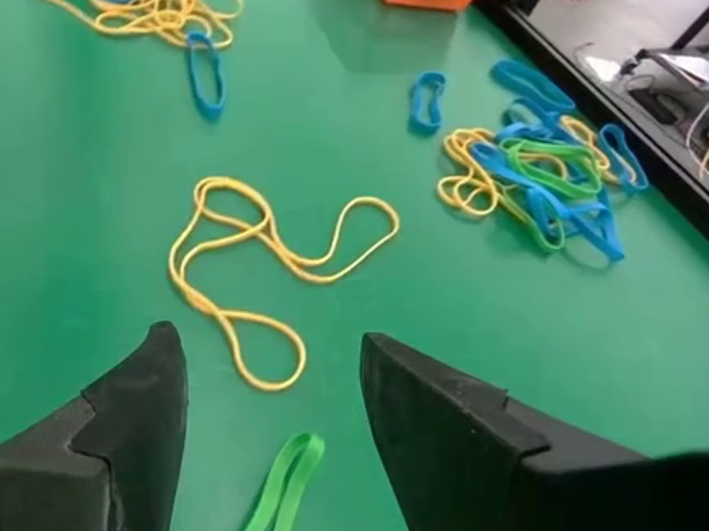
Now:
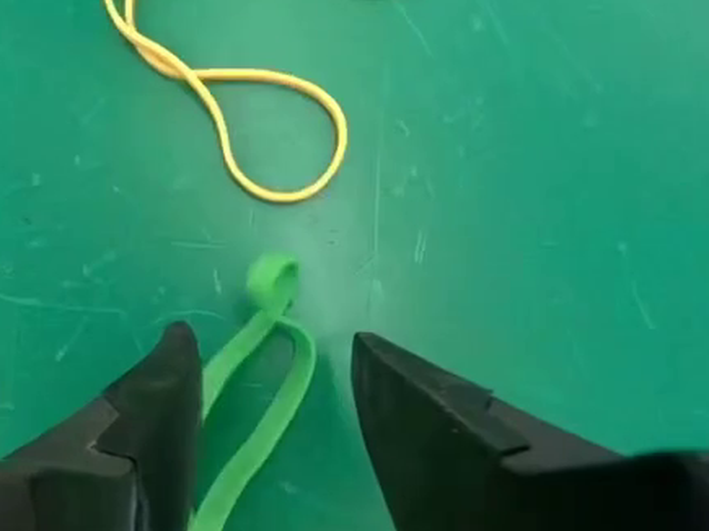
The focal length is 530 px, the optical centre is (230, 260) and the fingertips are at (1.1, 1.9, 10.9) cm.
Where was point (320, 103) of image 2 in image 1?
[288, 336]
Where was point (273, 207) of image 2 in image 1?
[262, 395]
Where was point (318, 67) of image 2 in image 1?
[287, 318]
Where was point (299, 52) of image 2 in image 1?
[277, 309]
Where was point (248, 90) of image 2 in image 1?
[247, 326]
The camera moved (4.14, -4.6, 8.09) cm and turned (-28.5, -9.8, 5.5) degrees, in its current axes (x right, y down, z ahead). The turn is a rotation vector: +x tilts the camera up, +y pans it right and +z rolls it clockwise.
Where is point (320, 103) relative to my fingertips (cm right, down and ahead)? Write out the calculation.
Match in image 1: (288, 336)
Lens distortion: small
With the camera's turn undone = (288, 336) rotated by (28.5, 9.8, -5.5) degrees = (385, 49)
Parallax in x = 385 − 320 = 65 px
Pixels from centre = 385 − 230 = 155 px
Depth = (focal length × move right − pixels from centre × move ahead) ÷ parallax = (530 × 4.14 − 155 × 8.09) ÷ 65 = (2194.2 − 1253.95) ÷ 65 = 940.25 ÷ 65 = 14.5 cm
Right of the camera = (x − centre x) × depth ÷ focal length = (320 − 230) × 14.5 ÷ 530 = 2.5 cm
Down from the camera = (y − centre y) × depth ÷ focal length = (103 − 260) × 14.5 ÷ 530 = -4.3 cm
From the fingertips = (right, down, depth) − fingertips = (2.5, -4.3, 14.5) − (1.1, 1.9, 10.9) = (1.4, -6.2, 3.6) cm
Would the fingertips close on that exact spot? no
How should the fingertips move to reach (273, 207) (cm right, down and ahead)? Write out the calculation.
Match in image 1: (262, 395)
Lens distortion: small
With the camera's turn undone = (262, 395) rotated by (28.5, 9.8, -5.5) degrees = (357, 117)
Parallax in y = 117 − 207 = -90 px
Pixels from centre = 117 − 260 = -143 px
Depth = (focal length × move down − pixels from centre × move ahead) ÷ parallax = (530 × (-4.6) − (-143) × 8.09) ÷ (-90) = (-2438 − (-1156.87)) ÷ (-90) = -1281.13 ÷ (-90) = 14.2 cm
Right of the camera = (x − centre x) × depth ÷ focal length = (273 − 230) × 14.2 ÷ 530 = 1.2 cm
Down from the camera = (y − centre y) × depth ÷ focal length = (207 − 260) × 14.2 ÷ 530 = -1.4 cm
From the fingertips = (right, down, depth) − fingertips = (1.2, -1.4, 14.2) − (1.1, 1.9, 10.9) = (0.1, -3.3, 3.3) cm
Would the fingertips close on that exact spot? no
